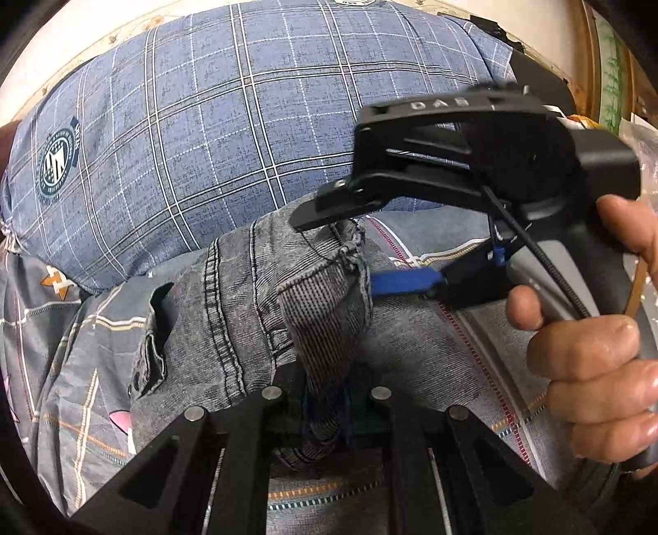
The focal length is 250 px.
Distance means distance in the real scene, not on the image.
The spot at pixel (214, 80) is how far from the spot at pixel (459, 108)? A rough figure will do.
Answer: I'd say 40 centimeters.
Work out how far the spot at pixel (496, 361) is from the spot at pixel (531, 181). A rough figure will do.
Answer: roughly 17 centimeters
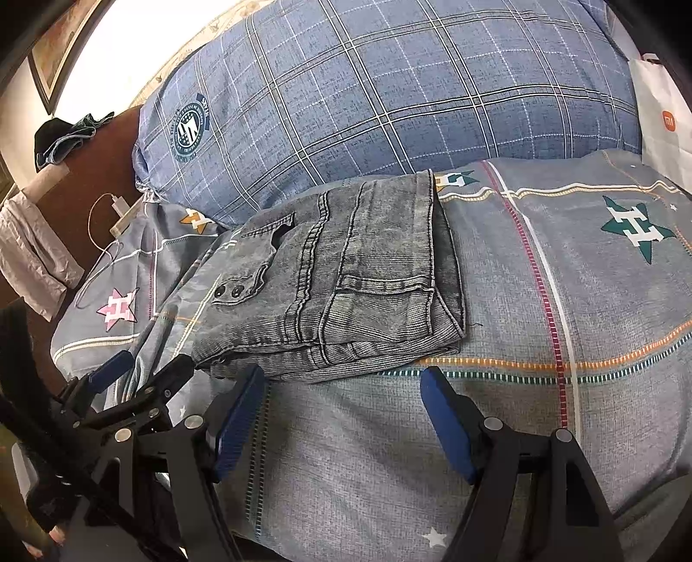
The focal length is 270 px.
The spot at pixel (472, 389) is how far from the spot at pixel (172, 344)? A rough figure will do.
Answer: I'd say 40 centimeters.
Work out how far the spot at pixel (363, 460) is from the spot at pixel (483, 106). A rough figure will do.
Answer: roughly 50 centimeters
